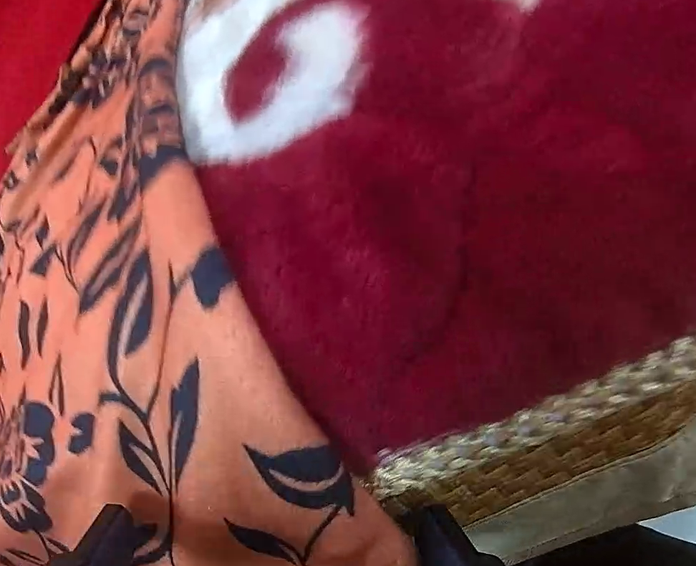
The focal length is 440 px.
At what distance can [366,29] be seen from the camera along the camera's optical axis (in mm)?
93

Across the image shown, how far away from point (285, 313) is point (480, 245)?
0.044 m

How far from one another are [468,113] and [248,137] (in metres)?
0.056

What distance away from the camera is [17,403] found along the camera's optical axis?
5.92 inches

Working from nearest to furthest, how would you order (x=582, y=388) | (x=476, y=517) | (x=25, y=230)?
1. (x=582, y=388)
2. (x=476, y=517)
3. (x=25, y=230)

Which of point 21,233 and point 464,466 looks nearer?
point 464,466

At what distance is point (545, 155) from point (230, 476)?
0.094m

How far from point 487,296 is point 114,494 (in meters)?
0.112

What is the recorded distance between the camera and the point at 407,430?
0.089 meters

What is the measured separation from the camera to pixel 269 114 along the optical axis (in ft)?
0.350

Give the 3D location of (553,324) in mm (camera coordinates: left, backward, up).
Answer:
(-40, -80, -6)

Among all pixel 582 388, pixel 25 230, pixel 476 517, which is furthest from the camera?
pixel 25 230

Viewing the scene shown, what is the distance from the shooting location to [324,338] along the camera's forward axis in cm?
9.2

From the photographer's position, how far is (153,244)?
11.0cm

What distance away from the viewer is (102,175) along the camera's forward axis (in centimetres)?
15.1

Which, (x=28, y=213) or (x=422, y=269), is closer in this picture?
(x=422, y=269)

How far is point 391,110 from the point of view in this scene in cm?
9.1

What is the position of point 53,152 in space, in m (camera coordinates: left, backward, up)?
(0.154, -0.196, 0.082)

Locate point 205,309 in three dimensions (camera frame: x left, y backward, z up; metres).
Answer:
(0.031, -0.094, -0.005)

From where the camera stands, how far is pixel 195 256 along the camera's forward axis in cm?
9.9

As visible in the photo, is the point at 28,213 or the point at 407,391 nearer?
the point at 407,391

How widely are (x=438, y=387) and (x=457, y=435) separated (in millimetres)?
12

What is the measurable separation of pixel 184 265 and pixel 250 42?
7.2 cm
